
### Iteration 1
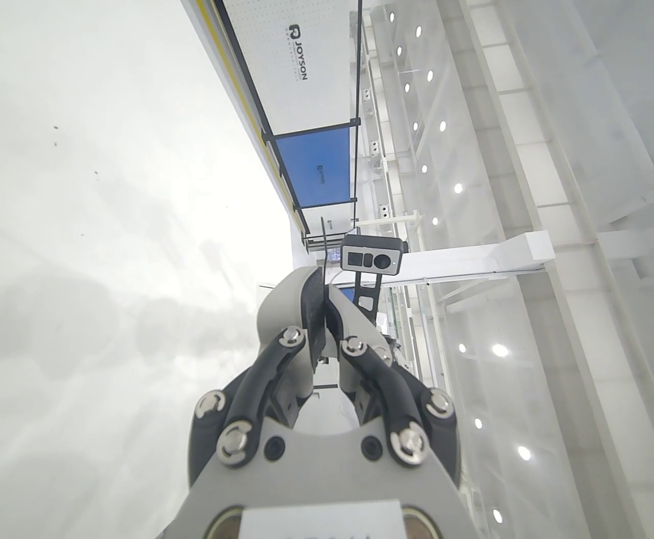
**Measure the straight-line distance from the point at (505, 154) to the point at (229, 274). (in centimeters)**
413.8


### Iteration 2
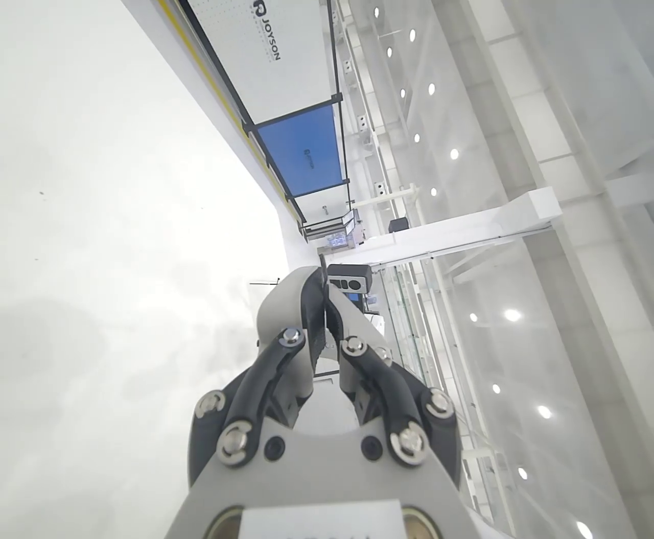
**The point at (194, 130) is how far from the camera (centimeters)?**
36.1

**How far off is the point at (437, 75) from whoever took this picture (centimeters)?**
349.8

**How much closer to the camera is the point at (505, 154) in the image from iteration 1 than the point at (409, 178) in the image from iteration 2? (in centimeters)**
142.3

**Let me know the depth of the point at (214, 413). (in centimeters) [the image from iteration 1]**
6.8

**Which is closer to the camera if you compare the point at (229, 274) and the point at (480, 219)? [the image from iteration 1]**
point at (229, 274)

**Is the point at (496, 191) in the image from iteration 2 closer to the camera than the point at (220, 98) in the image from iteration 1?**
nope

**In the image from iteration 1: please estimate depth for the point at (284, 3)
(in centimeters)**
115.1

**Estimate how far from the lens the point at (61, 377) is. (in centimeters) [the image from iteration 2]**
15.3

